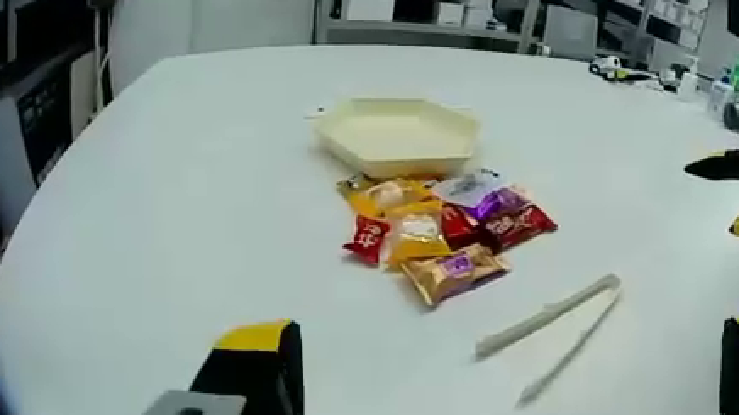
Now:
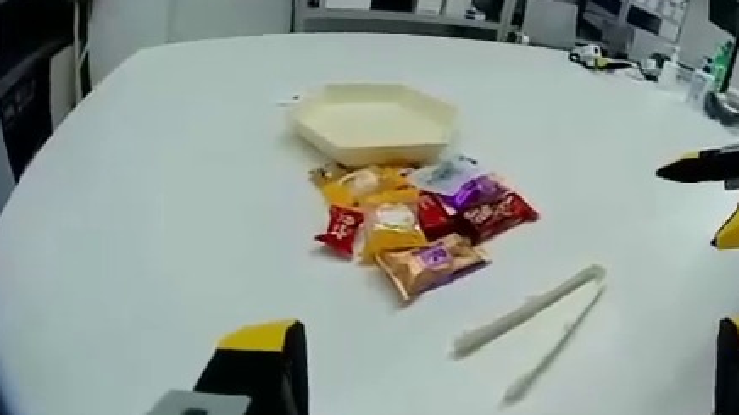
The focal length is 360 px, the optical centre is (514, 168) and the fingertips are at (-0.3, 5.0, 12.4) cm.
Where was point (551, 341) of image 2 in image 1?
[567, 346]
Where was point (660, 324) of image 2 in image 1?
[673, 332]
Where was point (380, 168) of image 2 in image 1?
[405, 180]
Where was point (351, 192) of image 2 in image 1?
[377, 203]
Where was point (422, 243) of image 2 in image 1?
[446, 252]
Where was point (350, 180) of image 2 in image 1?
[375, 191]
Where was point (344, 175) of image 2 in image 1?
[371, 186]
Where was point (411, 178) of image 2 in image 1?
[434, 190]
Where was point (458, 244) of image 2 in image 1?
[480, 254]
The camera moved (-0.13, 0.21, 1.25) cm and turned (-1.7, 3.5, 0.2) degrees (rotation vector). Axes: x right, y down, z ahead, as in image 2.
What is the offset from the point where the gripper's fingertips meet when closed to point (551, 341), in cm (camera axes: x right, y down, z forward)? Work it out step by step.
Same point in image 1: (567, 346)
Lens distortion: too large to triangulate
Estimated depth ≈ 22.4 cm
Right of the camera ≈ 2.6 cm
Down from the camera ≈ 11.8 cm
From the fingertips = (right, down, depth) - fingertips = (2.6, 11.8, 22.4) - (-0.3, 5.0, 12.4) = (2.9, 6.8, 10.0) cm
Between the fingers? no
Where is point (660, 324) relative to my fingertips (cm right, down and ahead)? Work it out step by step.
Same point in image 1: (673, 332)
Lens distortion: too large to triangulate
Estimated depth ≈ 25.5 cm
Right of the camera ≈ 11.8 cm
Down from the camera ≈ 12.6 cm
From the fingertips = (right, down, depth) - fingertips = (11.8, 12.6, 25.5) - (-0.3, 5.0, 12.4) = (12.1, 7.6, 13.1) cm
Between the fingers? no
